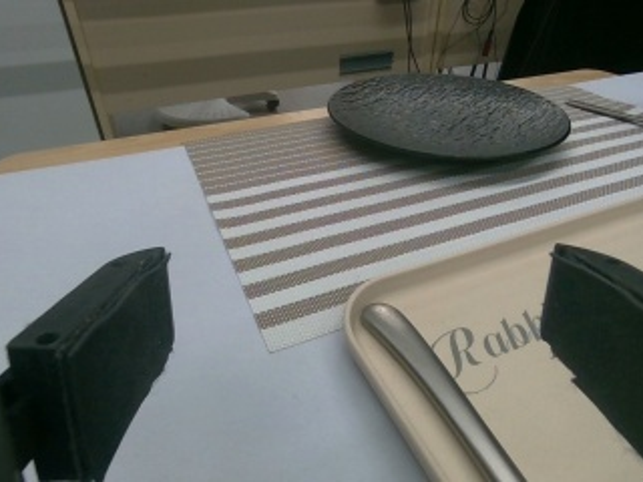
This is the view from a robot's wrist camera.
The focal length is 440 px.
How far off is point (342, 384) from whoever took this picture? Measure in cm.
Approximately 18.3 cm.

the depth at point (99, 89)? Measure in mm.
Approximately 1233 mm.

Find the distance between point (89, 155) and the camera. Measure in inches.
Approximately 16.0 in.

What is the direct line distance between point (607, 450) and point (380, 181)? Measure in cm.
Approximately 21.4 cm.

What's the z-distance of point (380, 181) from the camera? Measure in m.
Approximately 0.326 m.

